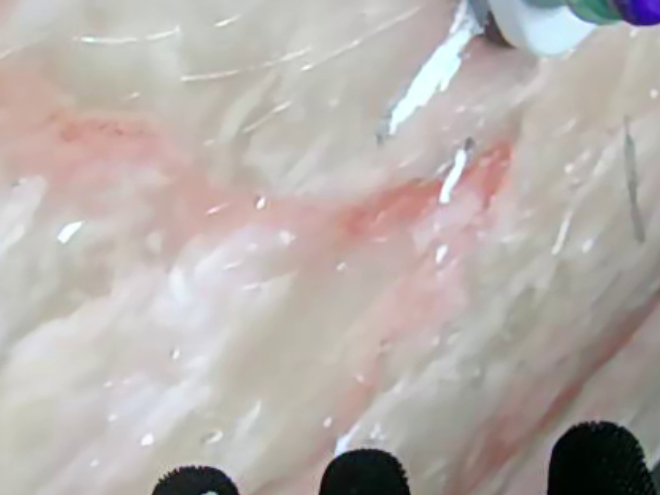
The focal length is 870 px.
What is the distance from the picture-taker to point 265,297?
0.225m

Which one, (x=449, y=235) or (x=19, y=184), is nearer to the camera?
(x=19, y=184)

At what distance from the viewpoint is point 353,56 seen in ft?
0.663

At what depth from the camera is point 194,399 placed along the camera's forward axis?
0.744ft

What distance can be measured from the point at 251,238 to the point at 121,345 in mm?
39

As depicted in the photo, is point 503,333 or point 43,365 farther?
point 503,333

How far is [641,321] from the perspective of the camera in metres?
0.462

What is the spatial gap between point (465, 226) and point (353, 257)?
2.00 inches

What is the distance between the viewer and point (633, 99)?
311mm

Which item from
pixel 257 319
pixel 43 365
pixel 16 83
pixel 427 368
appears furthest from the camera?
pixel 427 368

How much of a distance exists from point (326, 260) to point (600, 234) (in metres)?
0.165

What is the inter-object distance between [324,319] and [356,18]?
0.087 meters

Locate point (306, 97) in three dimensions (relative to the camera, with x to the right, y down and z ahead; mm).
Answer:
(-4, -32, 199)

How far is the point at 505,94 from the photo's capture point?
9.96 inches

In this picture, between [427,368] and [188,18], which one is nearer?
[188,18]

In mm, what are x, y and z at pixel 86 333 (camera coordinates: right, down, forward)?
(-51, 19, 189)

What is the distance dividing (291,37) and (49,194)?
0.059m

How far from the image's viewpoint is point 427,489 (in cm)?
37.4

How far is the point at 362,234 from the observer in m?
0.240

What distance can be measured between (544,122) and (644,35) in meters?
0.050

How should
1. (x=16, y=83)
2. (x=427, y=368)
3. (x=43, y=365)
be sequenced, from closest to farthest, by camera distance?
(x=16, y=83), (x=43, y=365), (x=427, y=368)

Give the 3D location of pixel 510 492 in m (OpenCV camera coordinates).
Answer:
(0.101, 0.136, 0.465)

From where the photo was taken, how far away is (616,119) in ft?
1.020
